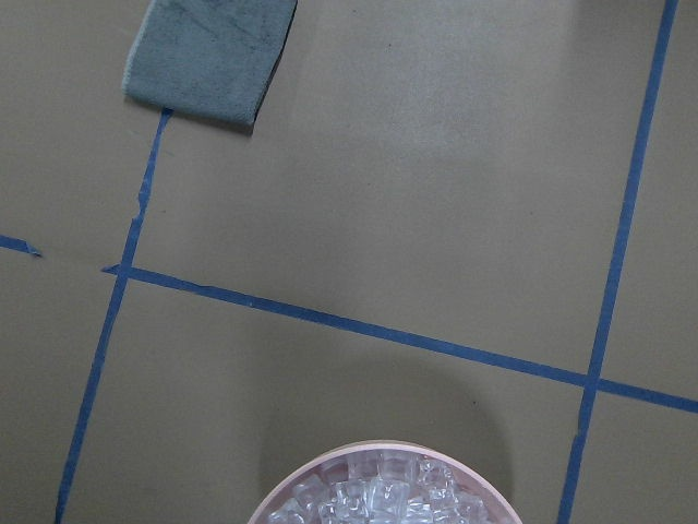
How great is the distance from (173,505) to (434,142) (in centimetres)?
37.5

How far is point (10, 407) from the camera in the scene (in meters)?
0.428

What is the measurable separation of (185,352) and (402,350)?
18.3 cm

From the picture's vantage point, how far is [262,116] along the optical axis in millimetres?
439

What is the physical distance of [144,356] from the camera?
0.427 meters

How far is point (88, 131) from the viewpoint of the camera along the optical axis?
0.443 m

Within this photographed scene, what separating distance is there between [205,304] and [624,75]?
40.8 centimetres

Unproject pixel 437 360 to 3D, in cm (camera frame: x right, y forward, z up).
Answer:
(7.3, 41.9, -8.4)

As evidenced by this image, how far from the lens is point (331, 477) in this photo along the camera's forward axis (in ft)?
1.204

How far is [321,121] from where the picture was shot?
1.434ft

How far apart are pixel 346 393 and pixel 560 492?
0.626ft

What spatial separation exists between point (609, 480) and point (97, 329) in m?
0.443

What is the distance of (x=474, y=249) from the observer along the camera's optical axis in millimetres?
425

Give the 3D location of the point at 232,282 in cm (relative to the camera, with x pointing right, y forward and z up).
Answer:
(-10.0, 43.0, -1.9)

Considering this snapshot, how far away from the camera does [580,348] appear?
41.6 cm

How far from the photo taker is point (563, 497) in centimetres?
40.8

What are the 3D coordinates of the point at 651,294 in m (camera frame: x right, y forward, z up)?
(0.250, 0.417, -0.028)

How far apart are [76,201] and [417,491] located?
367mm
